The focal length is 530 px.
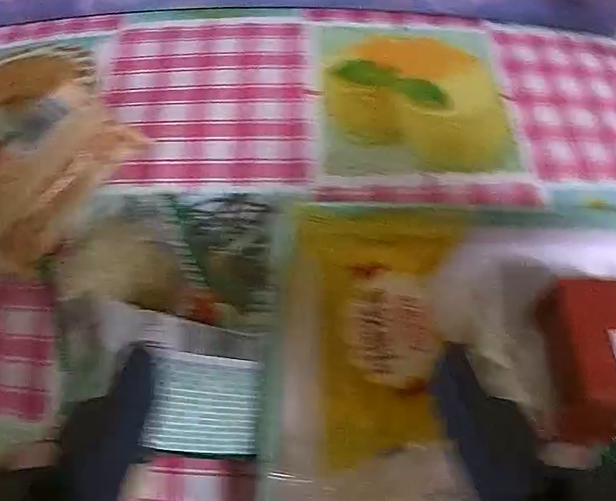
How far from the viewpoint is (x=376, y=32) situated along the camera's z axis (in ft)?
1.035

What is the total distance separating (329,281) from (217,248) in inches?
2.84

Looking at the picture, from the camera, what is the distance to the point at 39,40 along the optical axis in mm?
311

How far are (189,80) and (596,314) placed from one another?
0.251 meters

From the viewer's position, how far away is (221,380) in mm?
197

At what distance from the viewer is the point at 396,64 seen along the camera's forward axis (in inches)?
11.94

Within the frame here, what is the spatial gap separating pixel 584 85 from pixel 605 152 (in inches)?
2.17

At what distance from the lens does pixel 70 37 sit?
0.311 meters

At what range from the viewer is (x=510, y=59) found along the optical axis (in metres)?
0.309

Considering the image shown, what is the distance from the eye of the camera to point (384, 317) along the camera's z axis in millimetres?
188

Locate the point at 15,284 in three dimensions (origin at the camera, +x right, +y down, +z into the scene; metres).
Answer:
(-0.148, 0.019, 0.240)

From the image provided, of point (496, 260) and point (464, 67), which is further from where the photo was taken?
point (464, 67)

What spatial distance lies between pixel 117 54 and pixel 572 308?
0.966 ft

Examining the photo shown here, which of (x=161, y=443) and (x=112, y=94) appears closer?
(x=161, y=443)

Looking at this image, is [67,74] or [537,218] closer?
[537,218]

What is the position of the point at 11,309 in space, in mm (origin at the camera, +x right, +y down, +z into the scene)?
(-147, 31, 235)

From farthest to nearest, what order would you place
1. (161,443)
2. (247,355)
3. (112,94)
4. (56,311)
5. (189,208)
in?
(112,94) > (189,208) > (56,311) > (247,355) > (161,443)

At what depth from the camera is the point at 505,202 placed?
0.265 m

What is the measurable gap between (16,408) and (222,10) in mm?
269

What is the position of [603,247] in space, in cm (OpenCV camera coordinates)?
(15.7, 0.0, 25.1)

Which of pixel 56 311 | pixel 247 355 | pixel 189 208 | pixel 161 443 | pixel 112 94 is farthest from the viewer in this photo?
pixel 112 94

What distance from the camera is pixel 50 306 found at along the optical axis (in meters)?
0.236

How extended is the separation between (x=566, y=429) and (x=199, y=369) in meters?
0.156
